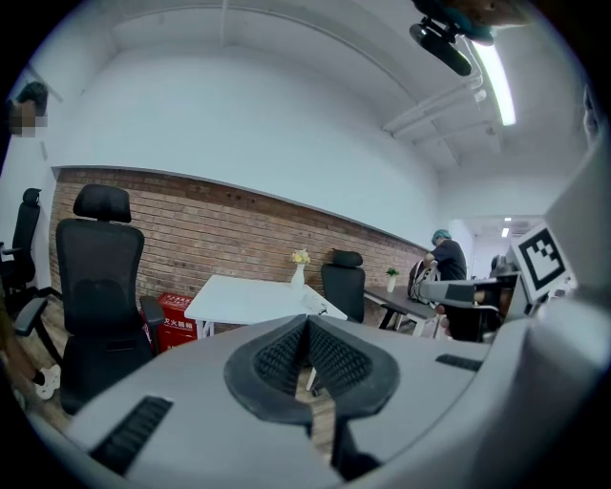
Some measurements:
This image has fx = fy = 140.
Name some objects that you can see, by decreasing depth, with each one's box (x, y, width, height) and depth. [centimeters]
- green potted plant: [387, 267, 12, 25], 146.2 cm
- backpack: [408, 260, 32, 45], 130.9 cm
- black office chair: [322, 249, 85, 80], 127.1 cm
- white vase: [290, 264, 15, 26], 110.6 cm
- gray table: [364, 287, 71, 49], 94.6 cm

